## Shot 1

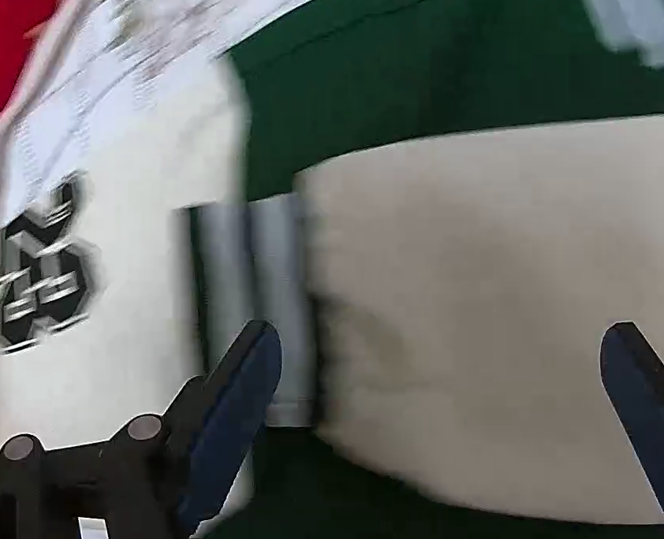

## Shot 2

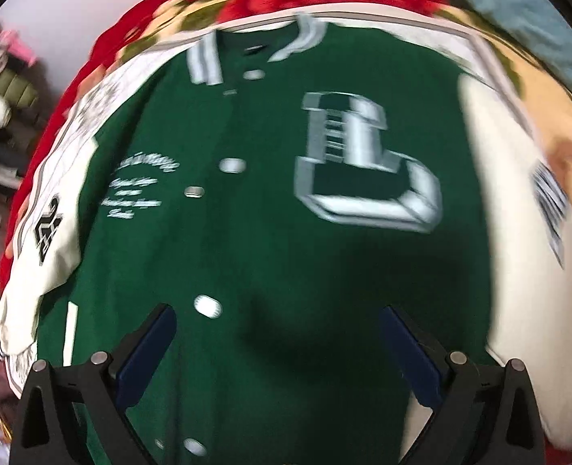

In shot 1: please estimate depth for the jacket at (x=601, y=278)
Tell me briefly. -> Somewhere near 5.5 in.
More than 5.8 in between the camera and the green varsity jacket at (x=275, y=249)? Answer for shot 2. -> Yes
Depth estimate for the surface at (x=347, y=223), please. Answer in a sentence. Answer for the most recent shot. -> The surface at (x=347, y=223) sits about 7.2 in away.
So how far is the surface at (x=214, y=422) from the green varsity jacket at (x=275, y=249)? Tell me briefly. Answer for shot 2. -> Roughly 6.0 in.
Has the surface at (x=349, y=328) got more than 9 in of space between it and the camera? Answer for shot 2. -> No
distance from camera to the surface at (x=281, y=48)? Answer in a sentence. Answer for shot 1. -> I'd say 7.5 in.
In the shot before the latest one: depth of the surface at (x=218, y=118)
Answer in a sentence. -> I'd say 7.6 in.
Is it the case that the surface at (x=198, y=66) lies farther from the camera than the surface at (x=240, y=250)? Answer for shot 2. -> Yes
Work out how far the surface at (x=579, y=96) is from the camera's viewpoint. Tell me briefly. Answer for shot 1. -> 5.9 in from the camera.
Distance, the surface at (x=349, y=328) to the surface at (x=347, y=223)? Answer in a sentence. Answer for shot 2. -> It's about 3.0 in.
